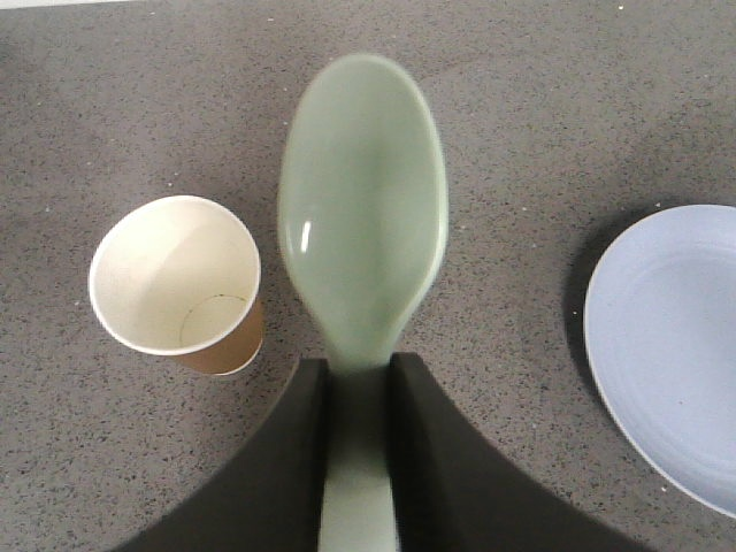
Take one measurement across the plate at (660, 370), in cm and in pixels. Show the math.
True size ~ 18.7 cm
Endpoints: (660, 212), (660, 472)
Size in pixels = 472 - 212 = 260 px
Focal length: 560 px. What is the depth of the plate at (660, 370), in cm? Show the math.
Depth = focal length * true size / size in pixels = 560 * 18.7 / 260 = 40.3 cm
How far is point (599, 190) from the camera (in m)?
0.47
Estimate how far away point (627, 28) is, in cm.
55.1
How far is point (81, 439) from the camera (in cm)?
38.5
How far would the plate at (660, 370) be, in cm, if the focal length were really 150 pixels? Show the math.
Depth = focal length * true size / size in pixels = 150 * 18.7 / 260 = 10.8 cm
